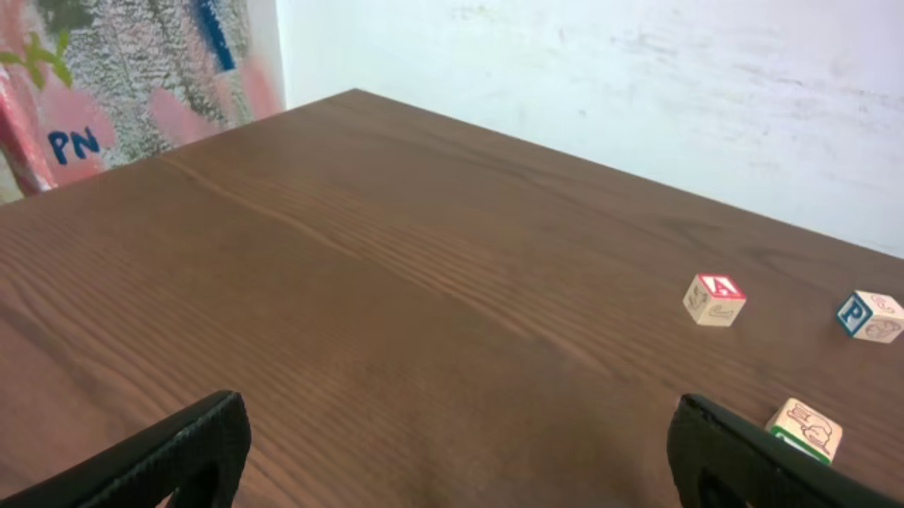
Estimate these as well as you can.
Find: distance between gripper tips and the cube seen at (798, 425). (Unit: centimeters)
27.0
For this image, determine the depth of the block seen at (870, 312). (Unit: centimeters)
36.5
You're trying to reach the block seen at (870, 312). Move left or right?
right
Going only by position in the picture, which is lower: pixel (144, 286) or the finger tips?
the finger tips
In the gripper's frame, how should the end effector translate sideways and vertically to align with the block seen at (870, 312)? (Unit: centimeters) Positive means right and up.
[33.3, -13.0]
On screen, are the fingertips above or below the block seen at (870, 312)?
below
